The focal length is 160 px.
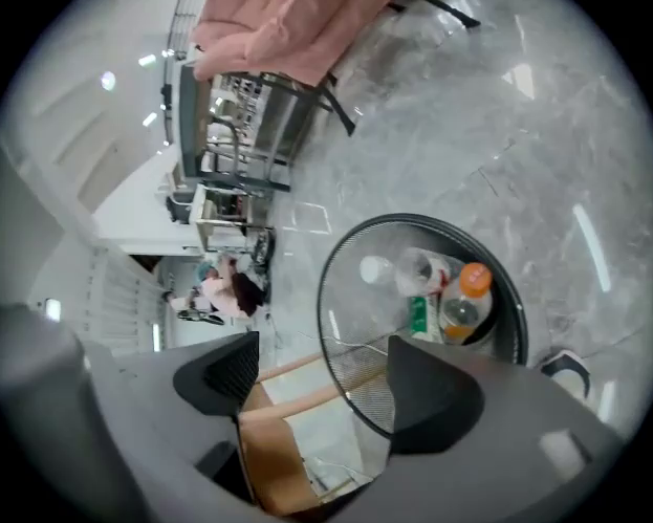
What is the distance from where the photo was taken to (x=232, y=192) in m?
1.443

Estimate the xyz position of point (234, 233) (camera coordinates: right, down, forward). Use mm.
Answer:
(-1329, -406, 2080)

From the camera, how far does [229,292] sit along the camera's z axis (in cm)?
150.6

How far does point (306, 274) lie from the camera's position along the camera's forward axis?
0.889 metres

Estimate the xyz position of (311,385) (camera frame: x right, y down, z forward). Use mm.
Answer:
(-93, 804, 880)

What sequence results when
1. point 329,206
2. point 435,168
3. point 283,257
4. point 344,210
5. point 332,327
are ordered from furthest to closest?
1. point 283,257
2. point 329,206
3. point 344,210
4. point 435,168
5. point 332,327

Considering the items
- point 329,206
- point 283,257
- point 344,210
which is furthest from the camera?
point 283,257

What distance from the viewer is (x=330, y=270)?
215mm

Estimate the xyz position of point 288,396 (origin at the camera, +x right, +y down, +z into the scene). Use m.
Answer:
(-0.380, 1.384, 1.316)

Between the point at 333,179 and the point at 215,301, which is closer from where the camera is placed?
the point at 333,179

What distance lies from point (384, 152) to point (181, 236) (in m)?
2.468

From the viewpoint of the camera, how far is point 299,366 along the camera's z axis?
639 millimetres

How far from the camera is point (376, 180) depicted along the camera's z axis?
449mm

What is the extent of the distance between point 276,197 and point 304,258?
907 millimetres

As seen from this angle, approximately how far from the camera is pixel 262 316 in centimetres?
218.4

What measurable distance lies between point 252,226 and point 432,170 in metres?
1.490

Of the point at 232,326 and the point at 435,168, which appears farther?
the point at 232,326

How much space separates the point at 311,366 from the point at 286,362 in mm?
612

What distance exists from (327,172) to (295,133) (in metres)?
0.681

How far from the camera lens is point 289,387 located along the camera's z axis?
125.5 cm

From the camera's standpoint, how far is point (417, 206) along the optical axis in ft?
1.140

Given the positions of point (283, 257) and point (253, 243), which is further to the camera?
point (253, 243)

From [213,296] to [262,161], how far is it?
55.07 inches
